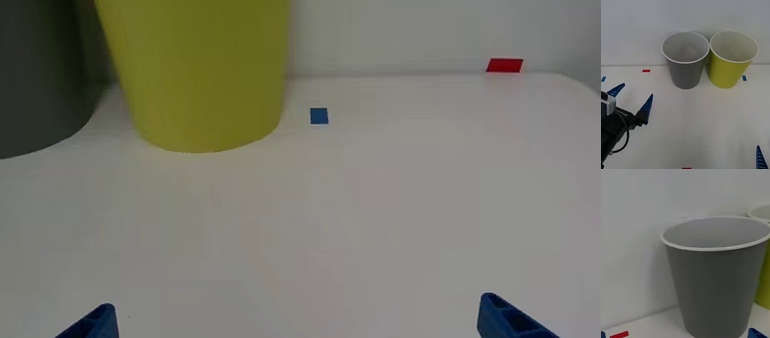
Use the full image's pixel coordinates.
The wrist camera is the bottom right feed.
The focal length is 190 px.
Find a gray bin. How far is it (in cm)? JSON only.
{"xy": [717, 280], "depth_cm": 31.5}
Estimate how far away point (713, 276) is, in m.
0.311
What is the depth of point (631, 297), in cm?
47.5
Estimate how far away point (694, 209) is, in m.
0.439
